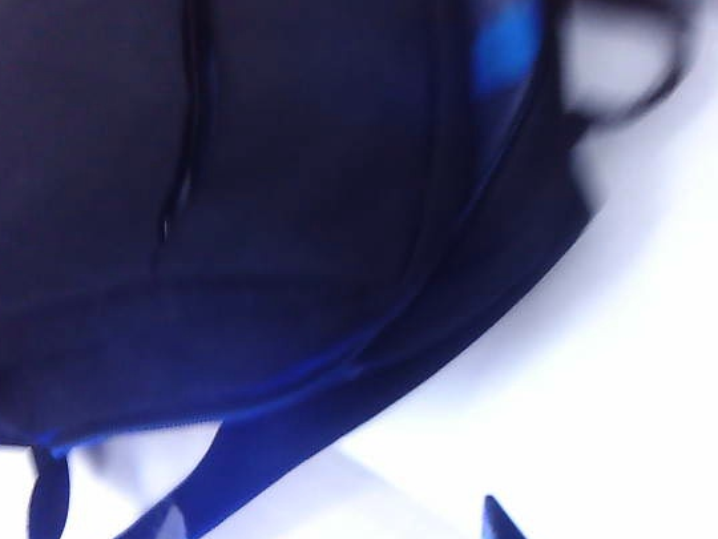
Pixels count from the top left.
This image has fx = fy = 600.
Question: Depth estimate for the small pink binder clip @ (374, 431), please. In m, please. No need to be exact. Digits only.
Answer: Not in the image.

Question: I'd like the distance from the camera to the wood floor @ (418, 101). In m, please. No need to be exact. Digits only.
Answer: No wood floor visible.

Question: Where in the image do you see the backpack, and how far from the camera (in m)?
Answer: (253, 181), 0.29 m

